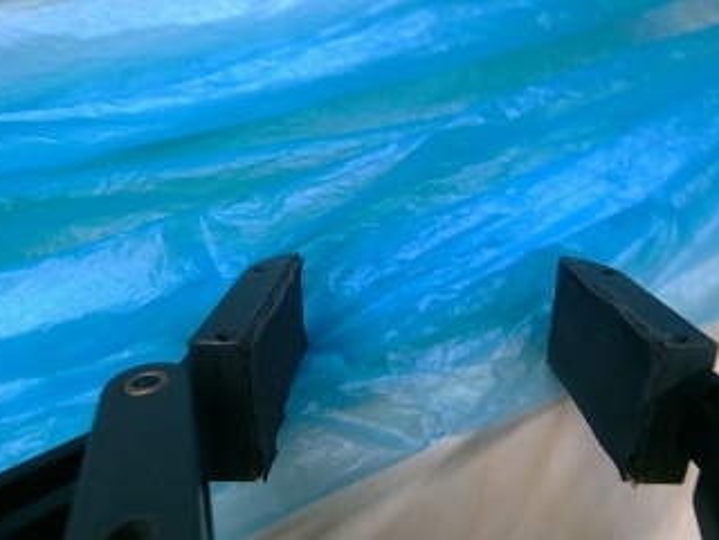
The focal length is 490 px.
**Question:** The spot at pixel (257, 345) — depth in inches? A rough figure will do.
**Answer:** 3 inches

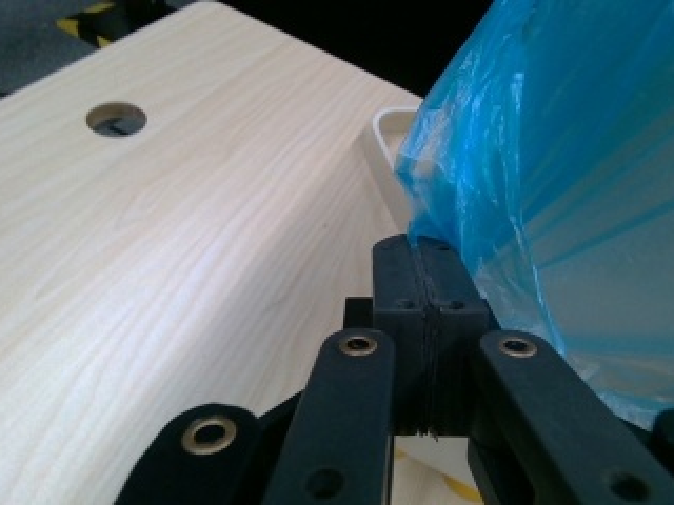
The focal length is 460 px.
**Question:** The spot at pixel (20, 396) — depth in inches? A rough figure will do.
**Answer:** 11 inches

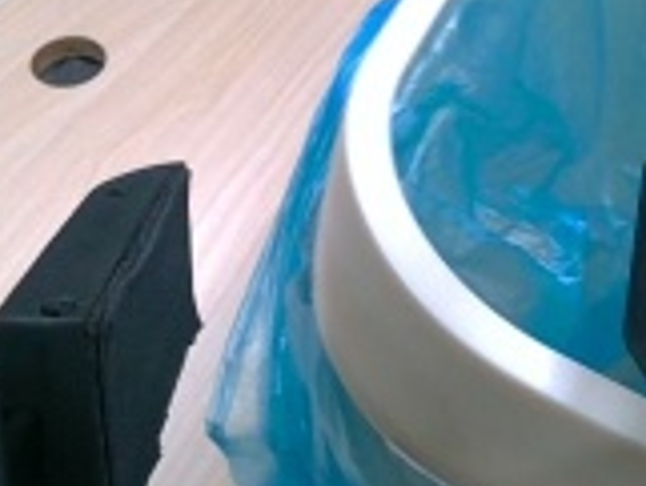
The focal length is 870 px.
**Question:** The spot at pixel (138, 243) — depth in inches? A rough figure will do.
**Answer:** 3 inches

